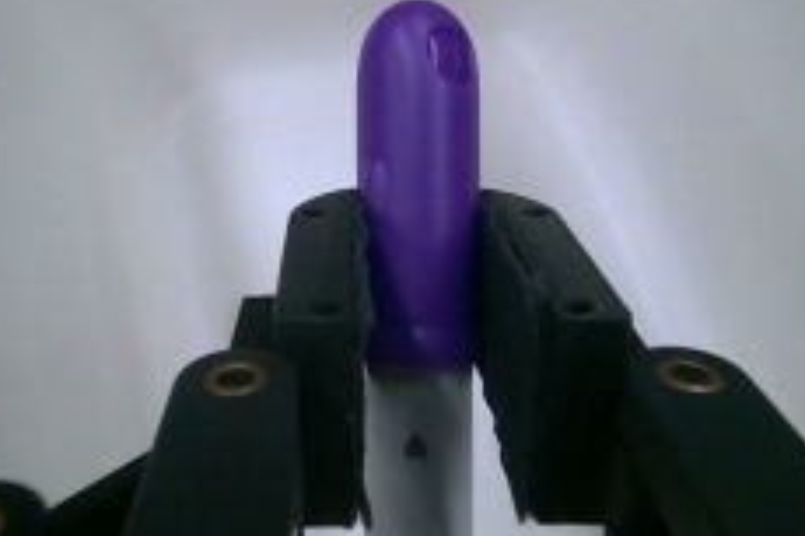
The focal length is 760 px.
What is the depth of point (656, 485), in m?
0.062
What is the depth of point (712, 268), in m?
0.234
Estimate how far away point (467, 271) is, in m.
0.096
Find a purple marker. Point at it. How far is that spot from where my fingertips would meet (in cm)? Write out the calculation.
Where the fingertips would meet: pixel (416, 244), depth ≈ 11.2 cm
Purple marker: pixel (414, 71), depth ≈ 9.9 cm
Forward = object depth - fingertip depth = 9.9 - 11.2 = -1.3 cm
Right of the fingertips ≈ -0.1 cm
Down from the fingertips ≈ -2.3 cm
Straight-line distance = √(forward² + right² + down²) = √((-1.3)² + (-0.1)² + (-2.3)²) = 2.6 cm
